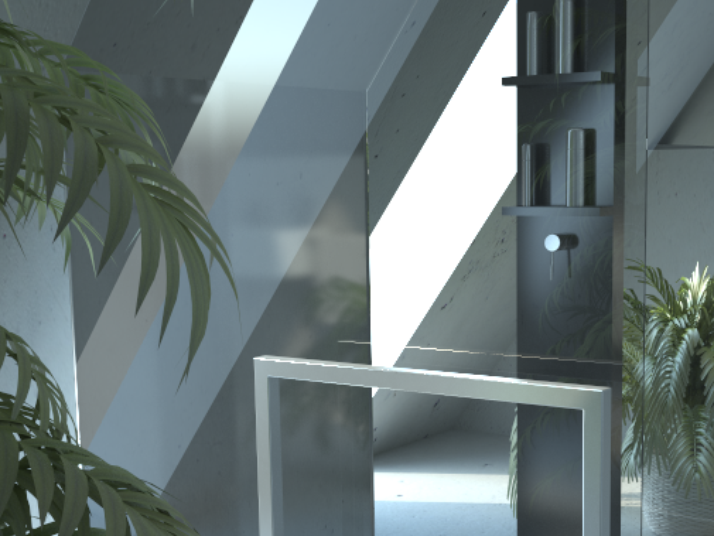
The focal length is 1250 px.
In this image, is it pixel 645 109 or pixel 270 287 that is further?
pixel 270 287

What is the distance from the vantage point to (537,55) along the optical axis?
1865mm

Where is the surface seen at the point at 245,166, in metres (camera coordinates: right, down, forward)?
(-0.19, -0.18, 2.22)

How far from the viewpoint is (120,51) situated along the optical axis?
93.7 inches

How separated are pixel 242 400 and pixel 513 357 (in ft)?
1.89

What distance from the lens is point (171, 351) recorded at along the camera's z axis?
2.36 m

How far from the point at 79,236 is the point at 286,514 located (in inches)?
27.5

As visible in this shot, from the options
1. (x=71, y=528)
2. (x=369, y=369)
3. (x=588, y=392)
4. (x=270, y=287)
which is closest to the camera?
(x=71, y=528)

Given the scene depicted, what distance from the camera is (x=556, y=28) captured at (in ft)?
6.05

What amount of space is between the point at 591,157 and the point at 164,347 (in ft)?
3.10

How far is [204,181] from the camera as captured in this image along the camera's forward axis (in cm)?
228

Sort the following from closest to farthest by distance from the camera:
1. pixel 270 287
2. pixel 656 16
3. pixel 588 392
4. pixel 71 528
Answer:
pixel 71 528, pixel 588 392, pixel 270 287, pixel 656 16

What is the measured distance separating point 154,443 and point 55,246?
17.6 inches

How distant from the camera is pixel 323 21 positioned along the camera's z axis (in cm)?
210

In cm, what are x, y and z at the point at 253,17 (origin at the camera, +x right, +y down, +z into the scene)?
(-17, -42, 218)

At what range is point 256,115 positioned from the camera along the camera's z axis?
7.21 ft

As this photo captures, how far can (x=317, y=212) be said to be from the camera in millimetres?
2134

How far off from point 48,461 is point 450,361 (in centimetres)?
113

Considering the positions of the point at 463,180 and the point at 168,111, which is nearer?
the point at 463,180

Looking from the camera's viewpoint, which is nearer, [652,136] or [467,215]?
[467,215]

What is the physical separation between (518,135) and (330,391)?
56cm

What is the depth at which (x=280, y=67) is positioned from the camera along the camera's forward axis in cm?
216

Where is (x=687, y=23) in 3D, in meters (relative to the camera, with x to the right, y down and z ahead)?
(0.73, -0.54, 2.76)
